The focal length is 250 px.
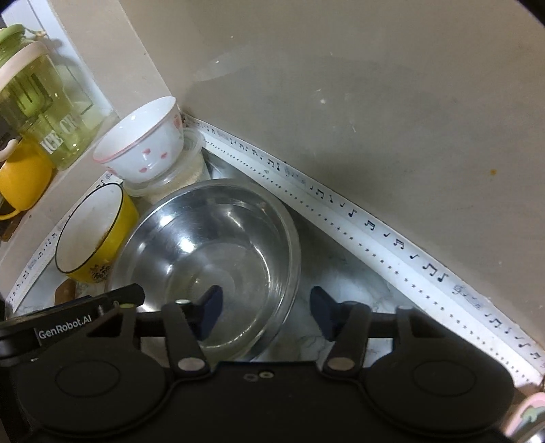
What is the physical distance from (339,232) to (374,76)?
0.364ft

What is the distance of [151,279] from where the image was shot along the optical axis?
24.2 cm

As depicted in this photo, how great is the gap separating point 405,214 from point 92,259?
27.0 centimetres

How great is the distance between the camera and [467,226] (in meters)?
0.089

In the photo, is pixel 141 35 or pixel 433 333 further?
pixel 141 35

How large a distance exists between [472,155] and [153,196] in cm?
29.1

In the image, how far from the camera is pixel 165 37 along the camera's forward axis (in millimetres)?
181

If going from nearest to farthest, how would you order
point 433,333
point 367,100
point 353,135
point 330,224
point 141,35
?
point 433,333 < point 367,100 < point 353,135 < point 330,224 < point 141,35

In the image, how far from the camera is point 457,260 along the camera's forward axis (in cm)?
10.8

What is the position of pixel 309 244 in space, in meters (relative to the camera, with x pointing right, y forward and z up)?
(0.038, 0.226, -0.013)

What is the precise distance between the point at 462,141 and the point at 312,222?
0.418 ft

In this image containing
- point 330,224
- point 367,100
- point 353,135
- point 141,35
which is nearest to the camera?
point 367,100

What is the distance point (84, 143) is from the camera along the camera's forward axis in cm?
27.1

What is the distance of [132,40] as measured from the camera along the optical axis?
21.9 cm

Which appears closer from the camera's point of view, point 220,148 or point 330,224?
point 330,224

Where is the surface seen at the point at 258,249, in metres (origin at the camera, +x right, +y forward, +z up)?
(-0.008, 0.238, -0.018)

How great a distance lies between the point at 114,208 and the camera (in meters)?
0.303

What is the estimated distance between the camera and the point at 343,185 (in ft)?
0.520

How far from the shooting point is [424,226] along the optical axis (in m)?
0.117

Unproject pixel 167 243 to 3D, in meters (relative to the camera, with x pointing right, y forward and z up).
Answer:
(-0.105, 0.252, -0.013)

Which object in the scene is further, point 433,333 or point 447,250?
point 447,250

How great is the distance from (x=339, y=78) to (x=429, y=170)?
0.056 metres

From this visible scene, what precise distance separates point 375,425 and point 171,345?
56 millimetres
